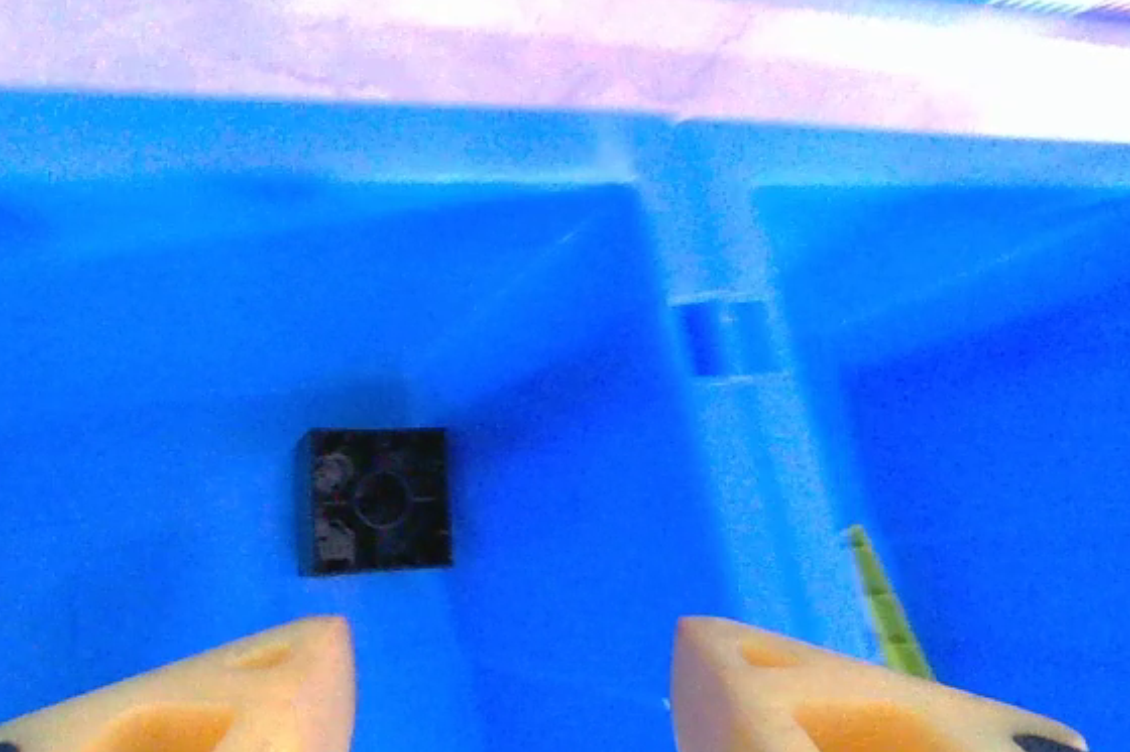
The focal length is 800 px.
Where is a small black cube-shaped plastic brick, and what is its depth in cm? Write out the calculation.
Position in the image: (370, 484)
Edges: (300, 503), (447, 496)
Size in the image = √((447 - 300)² + (503 - 496)²) = 147 px
Physical size ≈ 3.4 cm
Distance = focal length × physical size / size in the image = 800 × 3.4 / 147 = 18.5 cm
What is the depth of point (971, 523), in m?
0.24
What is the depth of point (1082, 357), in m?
0.22
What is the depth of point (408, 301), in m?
0.16
